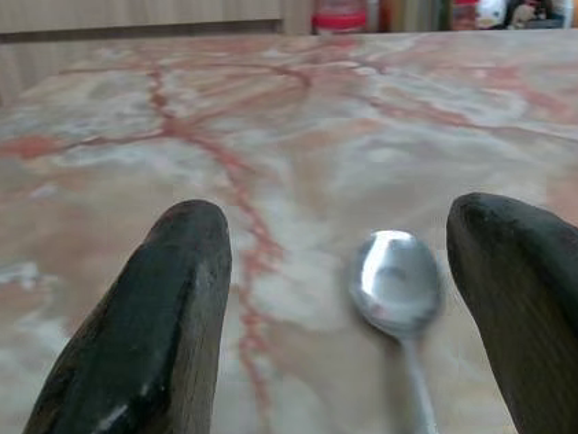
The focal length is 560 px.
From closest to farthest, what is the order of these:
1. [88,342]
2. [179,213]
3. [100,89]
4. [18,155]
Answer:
[88,342]
[179,213]
[18,155]
[100,89]

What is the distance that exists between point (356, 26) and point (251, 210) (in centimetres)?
77.7

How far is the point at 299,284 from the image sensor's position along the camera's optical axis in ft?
0.876

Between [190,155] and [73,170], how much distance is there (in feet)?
0.277

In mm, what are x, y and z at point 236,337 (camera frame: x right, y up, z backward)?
(-23, -51, -240)

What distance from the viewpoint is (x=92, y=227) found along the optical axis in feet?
1.068

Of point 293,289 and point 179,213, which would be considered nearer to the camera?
point 179,213

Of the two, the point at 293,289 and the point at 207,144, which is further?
the point at 207,144

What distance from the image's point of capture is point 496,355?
0.089 meters

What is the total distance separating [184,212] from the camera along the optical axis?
3.70 inches

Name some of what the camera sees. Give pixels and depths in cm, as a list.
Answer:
- metal spoon [400, 323]: 23.0 cm

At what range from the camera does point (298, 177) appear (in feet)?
1.180

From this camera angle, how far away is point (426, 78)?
523 mm

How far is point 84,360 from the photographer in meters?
0.061

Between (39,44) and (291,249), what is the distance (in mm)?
807

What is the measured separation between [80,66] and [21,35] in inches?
13.40

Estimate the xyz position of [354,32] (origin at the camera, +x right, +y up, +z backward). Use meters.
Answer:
(0.121, 0.344, -0.999)

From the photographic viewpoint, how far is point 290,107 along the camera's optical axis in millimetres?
475
